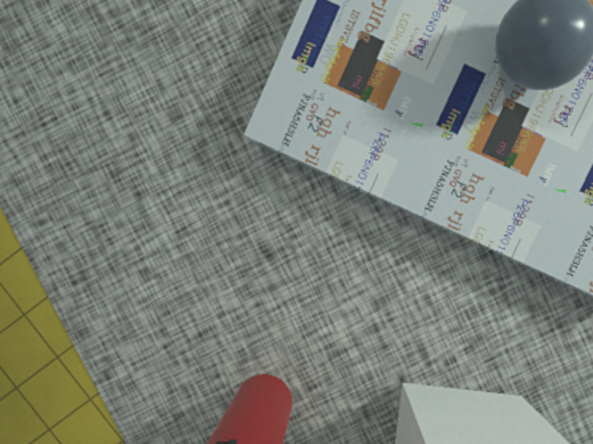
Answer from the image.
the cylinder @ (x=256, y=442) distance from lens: 19 cm.
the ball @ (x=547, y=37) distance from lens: 20 cm.
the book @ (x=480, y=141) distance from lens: 24 cm.
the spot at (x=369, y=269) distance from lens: 26 cm.
